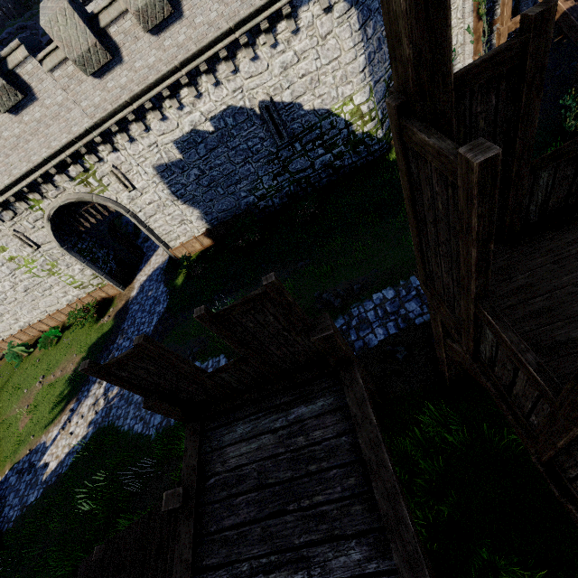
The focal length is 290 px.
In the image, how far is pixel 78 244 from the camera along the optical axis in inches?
741

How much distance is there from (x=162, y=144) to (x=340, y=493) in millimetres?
16284

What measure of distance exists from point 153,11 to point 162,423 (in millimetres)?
15418

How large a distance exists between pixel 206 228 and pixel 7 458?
16.1 m

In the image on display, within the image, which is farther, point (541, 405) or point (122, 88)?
point (122, 88)

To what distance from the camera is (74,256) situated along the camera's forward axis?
18062 millimetres

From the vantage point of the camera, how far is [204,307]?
3.49m

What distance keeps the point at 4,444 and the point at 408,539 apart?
73.4ft

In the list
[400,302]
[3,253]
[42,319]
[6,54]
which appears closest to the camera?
[400,302]

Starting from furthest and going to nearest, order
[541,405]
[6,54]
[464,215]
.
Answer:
1. [6,54]
2. [541,405]
3. [464,215]

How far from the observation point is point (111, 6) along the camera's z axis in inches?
419

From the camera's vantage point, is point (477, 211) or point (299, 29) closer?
point (477, 211)

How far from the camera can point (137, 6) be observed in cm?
1034

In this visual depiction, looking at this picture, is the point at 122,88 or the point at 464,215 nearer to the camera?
the point at 464,215

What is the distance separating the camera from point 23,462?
14.6 meters

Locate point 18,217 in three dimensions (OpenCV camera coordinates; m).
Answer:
(-14.97, -3.97, 15.99)

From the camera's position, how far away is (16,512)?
1281cm

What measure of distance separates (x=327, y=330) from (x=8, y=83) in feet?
52.9

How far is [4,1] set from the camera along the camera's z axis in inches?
1431

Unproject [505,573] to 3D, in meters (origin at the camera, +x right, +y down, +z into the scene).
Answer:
(3.00, 3.95, 4.00)

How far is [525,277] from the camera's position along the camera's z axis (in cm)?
312

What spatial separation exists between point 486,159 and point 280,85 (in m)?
15.2

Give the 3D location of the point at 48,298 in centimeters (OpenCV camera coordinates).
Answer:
(-1699, 67, 2041)
